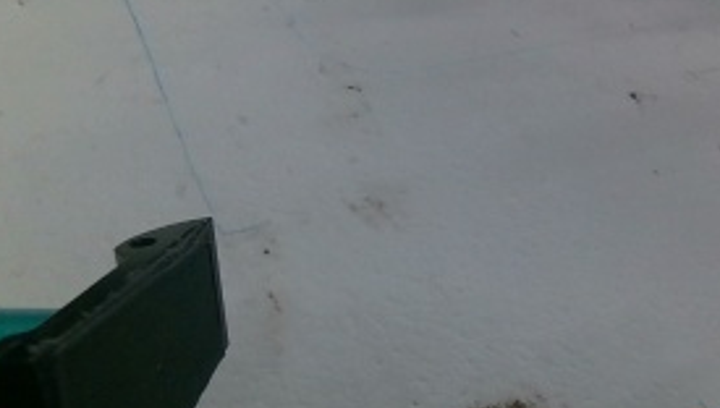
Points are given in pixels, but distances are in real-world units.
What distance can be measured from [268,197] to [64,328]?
0.361 ft

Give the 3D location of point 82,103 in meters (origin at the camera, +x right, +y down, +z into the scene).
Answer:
(-0.085, -0.031, 0.189)

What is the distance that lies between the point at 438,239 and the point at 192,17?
0.431 ft

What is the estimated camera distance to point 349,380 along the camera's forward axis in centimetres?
13.6

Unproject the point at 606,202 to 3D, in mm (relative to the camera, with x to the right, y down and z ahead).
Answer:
(82, 0, 181)

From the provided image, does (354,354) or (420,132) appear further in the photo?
(420,132)

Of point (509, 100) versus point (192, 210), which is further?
point (509, 100)

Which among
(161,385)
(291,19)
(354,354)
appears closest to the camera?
(161,385)

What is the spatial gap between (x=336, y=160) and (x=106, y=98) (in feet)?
0.247

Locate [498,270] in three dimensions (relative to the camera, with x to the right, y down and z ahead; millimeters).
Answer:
(40, 19, 160)

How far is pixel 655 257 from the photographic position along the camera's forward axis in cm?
16.8

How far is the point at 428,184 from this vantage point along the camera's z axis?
179 millimetres

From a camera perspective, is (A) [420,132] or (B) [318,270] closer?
(B) [318,270]

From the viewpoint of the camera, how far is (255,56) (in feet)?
0.699

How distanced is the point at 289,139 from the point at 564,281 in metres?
0.096

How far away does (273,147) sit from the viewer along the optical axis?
184 mm

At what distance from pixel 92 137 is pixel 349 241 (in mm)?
83

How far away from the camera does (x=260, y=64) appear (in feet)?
0.690

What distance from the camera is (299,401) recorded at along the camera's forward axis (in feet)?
0.433

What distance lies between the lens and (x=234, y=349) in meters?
0.139

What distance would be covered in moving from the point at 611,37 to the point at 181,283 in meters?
0.236

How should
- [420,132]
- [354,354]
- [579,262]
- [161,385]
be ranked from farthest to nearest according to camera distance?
1. [420,132]
2. [579,262]
3. [354,354]
4. [161,385]

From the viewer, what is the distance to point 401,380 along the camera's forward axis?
13.7 centimetres
